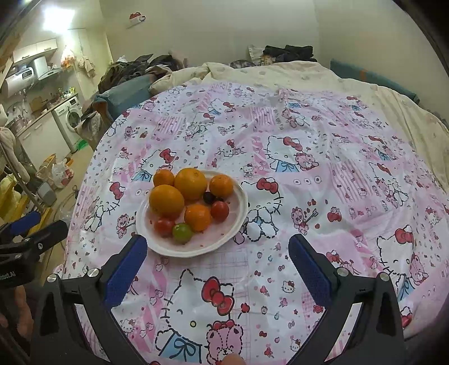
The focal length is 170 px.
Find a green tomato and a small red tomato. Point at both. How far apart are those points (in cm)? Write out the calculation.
Green tomato: pixel (183, 233), depth: about 25.4 cm
Small red tomato: pixel (219, 209), depth: about 27.8 cm
Difference across the image: about 6.5 cm
Depth difference = 27.8 - 25.4 = 2.4 cm
Distance = sqrt(difference across the image^2 + depth difference^2) = sqrt(6.5^2 + 2.4^2) = 6.9 cm
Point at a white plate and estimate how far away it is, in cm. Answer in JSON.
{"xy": [217, 233], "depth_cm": 26.7}
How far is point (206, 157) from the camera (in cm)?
40.6
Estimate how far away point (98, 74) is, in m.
2.065
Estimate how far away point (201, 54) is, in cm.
117.1
